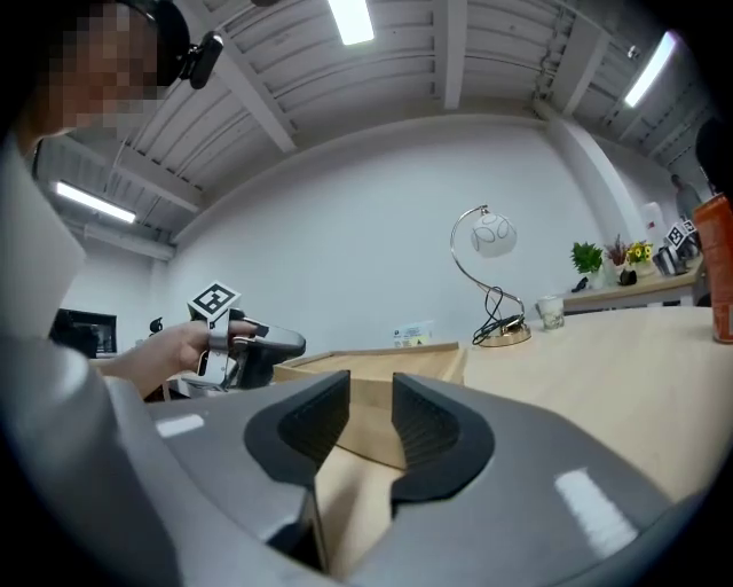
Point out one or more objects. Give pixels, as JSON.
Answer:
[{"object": "box", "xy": [389, 366]}]

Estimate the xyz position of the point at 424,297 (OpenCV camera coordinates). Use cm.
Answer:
(37.2, 4.5, 115.2)

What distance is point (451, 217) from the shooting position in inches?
46.64

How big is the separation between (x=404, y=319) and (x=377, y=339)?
236 millimetres

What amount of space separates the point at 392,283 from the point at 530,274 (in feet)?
3.532

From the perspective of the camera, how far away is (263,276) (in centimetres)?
137.6

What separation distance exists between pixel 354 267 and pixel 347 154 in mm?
1175

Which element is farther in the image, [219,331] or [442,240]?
[442,240]

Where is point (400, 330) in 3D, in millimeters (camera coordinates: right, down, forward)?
(98, 129, 548)

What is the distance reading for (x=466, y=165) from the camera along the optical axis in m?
1.213

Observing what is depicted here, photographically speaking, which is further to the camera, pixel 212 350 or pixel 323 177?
pixel 323 177

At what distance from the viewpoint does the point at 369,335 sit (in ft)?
3.844

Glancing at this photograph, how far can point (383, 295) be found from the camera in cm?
119.4

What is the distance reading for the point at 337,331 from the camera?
3.966 ft

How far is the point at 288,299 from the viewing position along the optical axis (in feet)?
4.291

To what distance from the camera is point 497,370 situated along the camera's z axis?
0.266 metres

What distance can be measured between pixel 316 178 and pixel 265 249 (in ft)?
2.701
